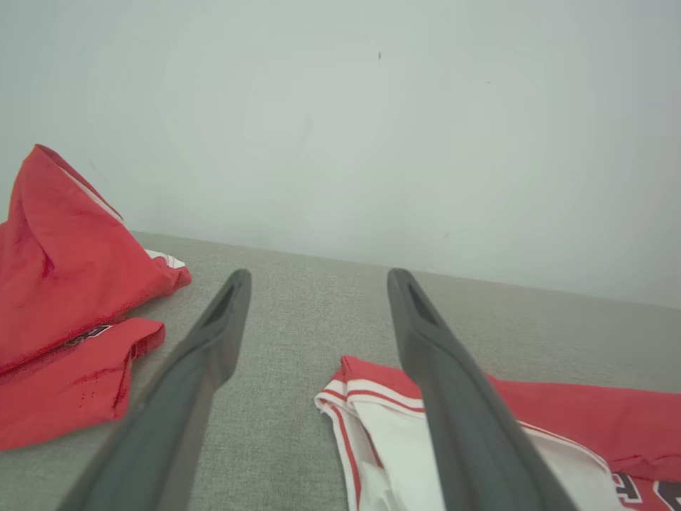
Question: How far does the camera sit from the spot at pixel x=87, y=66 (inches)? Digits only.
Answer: 18.1

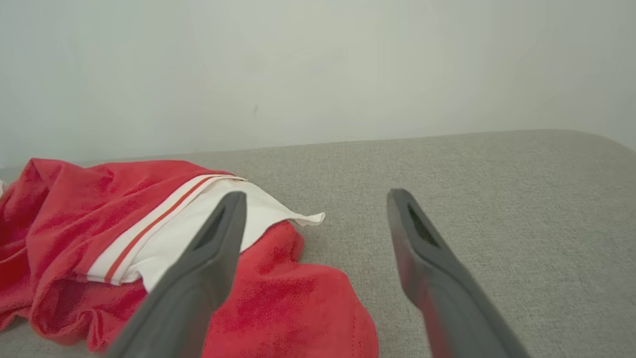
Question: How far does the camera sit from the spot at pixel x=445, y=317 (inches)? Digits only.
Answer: 2.8

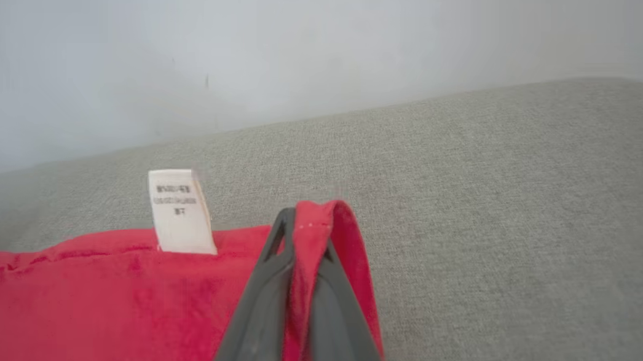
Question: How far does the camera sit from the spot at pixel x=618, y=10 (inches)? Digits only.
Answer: 14.1

